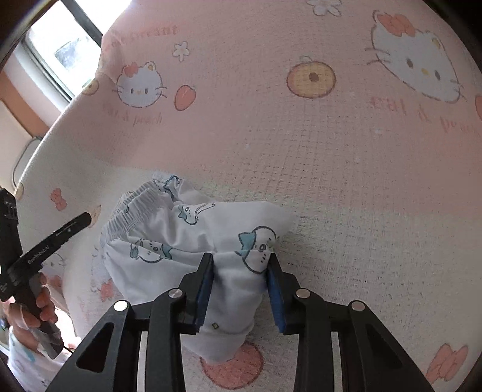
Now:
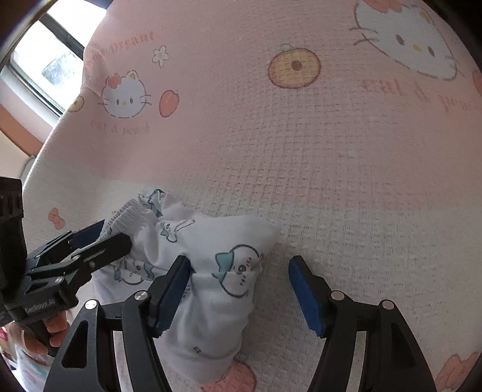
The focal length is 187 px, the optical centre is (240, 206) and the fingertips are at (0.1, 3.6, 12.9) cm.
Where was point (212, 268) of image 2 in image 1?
[235, 247]
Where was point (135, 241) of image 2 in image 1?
[153, 222]
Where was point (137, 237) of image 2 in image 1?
[156, 217]
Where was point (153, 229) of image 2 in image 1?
[169, 213]
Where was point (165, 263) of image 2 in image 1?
[183, 243]
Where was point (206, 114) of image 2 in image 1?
[223, 112]
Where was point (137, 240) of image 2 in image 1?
[156, 220]
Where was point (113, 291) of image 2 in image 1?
[126, 269]
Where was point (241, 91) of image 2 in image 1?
[260, 94]
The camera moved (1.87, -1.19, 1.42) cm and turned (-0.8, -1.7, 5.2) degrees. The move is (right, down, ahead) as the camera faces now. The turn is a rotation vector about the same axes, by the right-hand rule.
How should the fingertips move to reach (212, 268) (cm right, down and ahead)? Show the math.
In image 1: (235, 247)
Lens distortion: small
Without the rotation = (235, 247) rotated by (0.8, 1.7, -5.2) degrees = (244, 244)
Disparity in x = 244 - 212 = 32 px
Pixels from centre = 244 - 240 = 4 px
Depth = (focal length * move right - pixels from centre * move ahead) / disparity = (187 * 1.87 - 4 * 1.42) / 32 = (349.69 - 5.68) / 32 = 344.01 / 32 = 10.8 cm
Right of the camera: about -1.7 cm
Down from the camera: about 3.8 cm
Offset = (right, down, depth) - fingertips = (-1.7, 3.8, 10.8) - (0.1, 3.6, 12.9) = (-1.8, 0.2, -2.1) cm
If I closed now, would that point be between the fingertips? yes
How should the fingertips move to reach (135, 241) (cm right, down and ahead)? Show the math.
In image 1: (153, 222)
Lens distortion: too large to triangulate
Estimated depth: about 14.5 cm
Right of the camera: about -9.4 cm
Down from the camera: about 3.2 cm
Offset = (right, down, depth) - fingertips = (-9.4, 3.2, 14.5) - (0.1, 3.6, 12.9) = (-9.5, -0.4, 1.6) cm
If I closed now, would that point be between the fingertips? no
